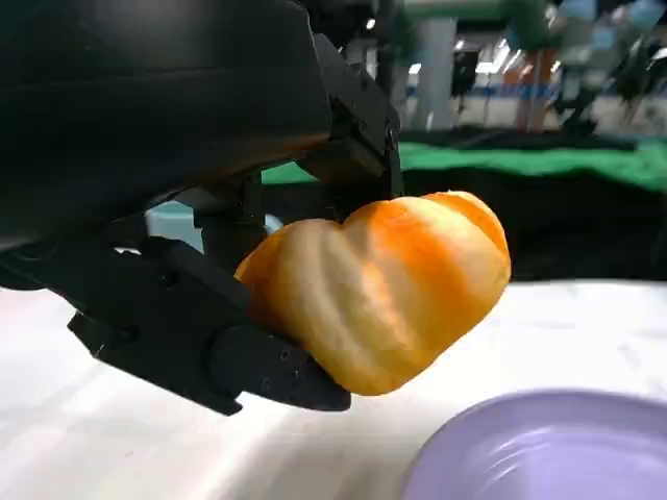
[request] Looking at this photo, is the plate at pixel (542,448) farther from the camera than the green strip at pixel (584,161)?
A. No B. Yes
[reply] A
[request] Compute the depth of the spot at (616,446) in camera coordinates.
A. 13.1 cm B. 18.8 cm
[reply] B
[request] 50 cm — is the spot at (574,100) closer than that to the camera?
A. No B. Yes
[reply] A
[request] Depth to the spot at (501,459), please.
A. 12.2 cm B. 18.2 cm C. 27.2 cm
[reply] B
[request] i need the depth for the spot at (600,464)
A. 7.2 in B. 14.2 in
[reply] A
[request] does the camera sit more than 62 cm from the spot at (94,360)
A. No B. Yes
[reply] A
